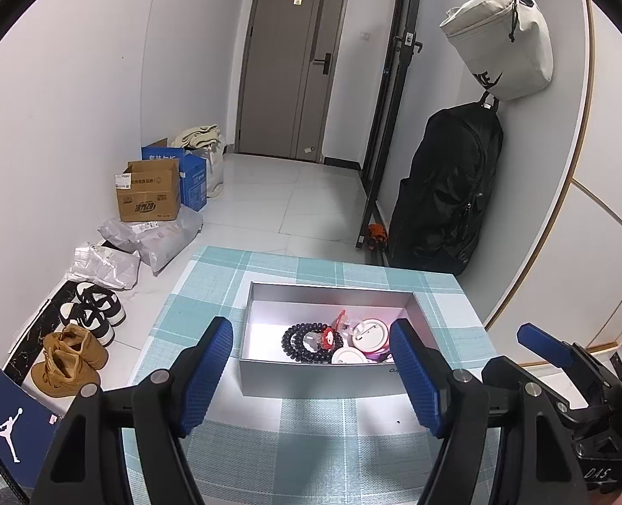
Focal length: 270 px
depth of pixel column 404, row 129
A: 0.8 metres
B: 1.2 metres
B: 1.2 metres
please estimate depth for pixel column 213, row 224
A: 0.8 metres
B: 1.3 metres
B: 1.3 metres
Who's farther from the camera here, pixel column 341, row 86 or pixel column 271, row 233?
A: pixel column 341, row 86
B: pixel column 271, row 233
A: pixel column 341, row 86
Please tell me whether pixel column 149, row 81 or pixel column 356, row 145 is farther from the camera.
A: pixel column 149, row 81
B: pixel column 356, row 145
B: pixel column 356, row 145
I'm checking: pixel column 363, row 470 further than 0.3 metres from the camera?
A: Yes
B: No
B: No
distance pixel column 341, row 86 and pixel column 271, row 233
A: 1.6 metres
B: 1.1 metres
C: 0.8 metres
A: 1.6 metres
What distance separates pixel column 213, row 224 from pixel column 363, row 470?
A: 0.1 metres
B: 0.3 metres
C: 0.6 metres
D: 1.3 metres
D: 1.3 metres
